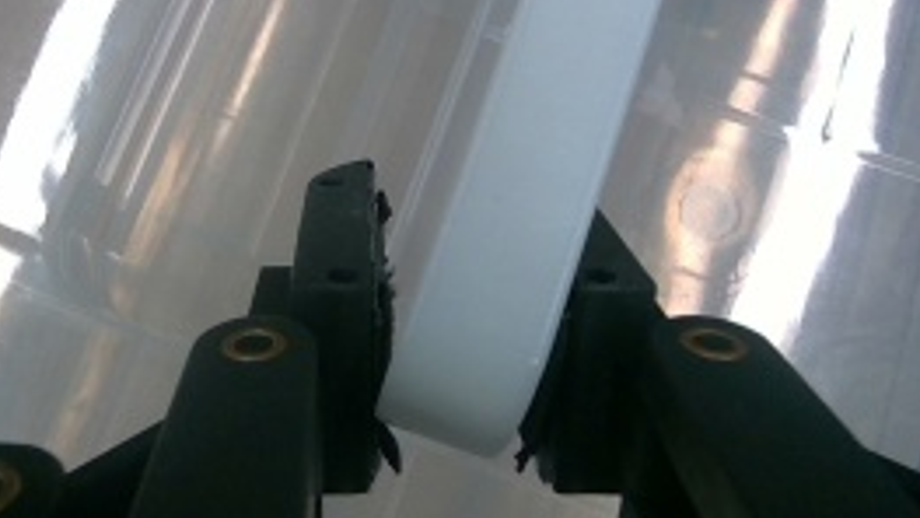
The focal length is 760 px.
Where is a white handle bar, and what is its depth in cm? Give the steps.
Location: (550, 152)
Opposite edges: (489, 100), (615, 142)
Size in the image = sqrt((615 - 489)^2 + (142 - 100)^2) = 133 px
True size ≈ 1.5 cm
Depth = focal length * true size / size in the image = 760 * 1.5 / 133 = 8.6 cm
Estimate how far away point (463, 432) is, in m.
0.087
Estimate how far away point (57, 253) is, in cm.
29.5
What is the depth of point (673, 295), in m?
0.287
